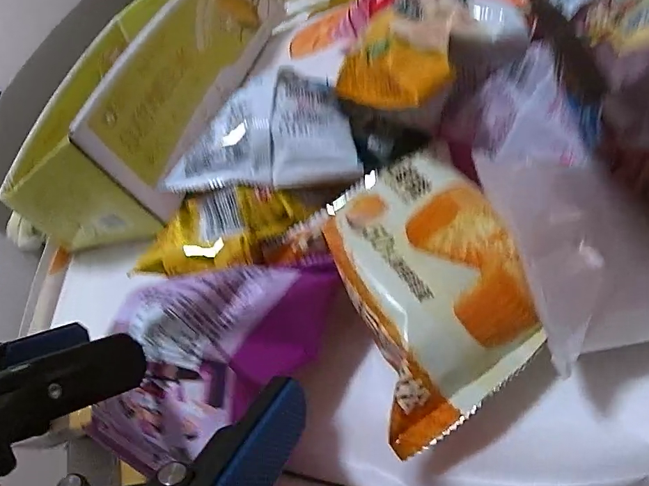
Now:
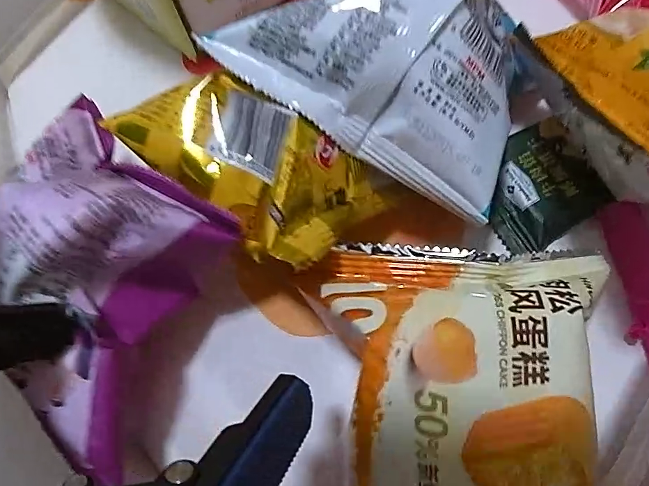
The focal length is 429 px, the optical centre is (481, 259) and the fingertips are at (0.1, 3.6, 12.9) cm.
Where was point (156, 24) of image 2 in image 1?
[126, 229]
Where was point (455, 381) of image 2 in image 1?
[379, 215]
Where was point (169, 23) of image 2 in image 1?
[134, 217]
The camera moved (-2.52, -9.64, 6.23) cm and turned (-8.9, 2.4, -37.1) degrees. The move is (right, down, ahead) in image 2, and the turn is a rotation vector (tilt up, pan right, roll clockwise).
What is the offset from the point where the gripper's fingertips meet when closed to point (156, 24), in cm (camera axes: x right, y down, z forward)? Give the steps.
In image 1: (126, 229)
Lens distortion: too large to triangulate
Estimated depth ≈ 15.8 cm
Right of the camera ≈ -18.1 cm
Down from the camera ≈ -13.1 cm
Offset = (right, down, depth) − fingertips = (-18.1, -13.1, 15.8) − (0.1, 3.6, 12.9) = (-18.2, -16.7, 2.9) cm
Between the fingers? no
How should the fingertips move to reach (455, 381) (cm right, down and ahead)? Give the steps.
In image 1: (379, 215)
Lens distortion: small
With the camera's turn undone = (379, 215) rotated by (8.9, -2.4, 37.1) degrees = (428, 88)
Disparity in y = 88 − 381 = -293 px
Pixels from centre = 88 − 259 = -171 px
Depth = (focal length × move down − pixels from centre × move ahead) ÷ disparity = (429 × (-9.64) − (-171) × 6.23) ÷ (-293) = (-4135.56 − (-1065.33)) ÷ (-293) = -3070.23 ÷ (-293) = 10.5 cm
Right of the camera = (x − centre x) × depth ÷ focal length = (455 − 481) × 10.5 ÷ 429 = -0.6 cm
Down from the camera = (y − centre y) × depth ÷ focal length = (381 − 259) × 10.5 ÷ 429 = 3.0 cm
Offset = (right, down, depth) − fingertips = (-0.6, 3.0, 10.5) − (0.1, 3.6, 12.9) = (-0.7, -0.6, -2.4) cm
Between the fingers? maybe
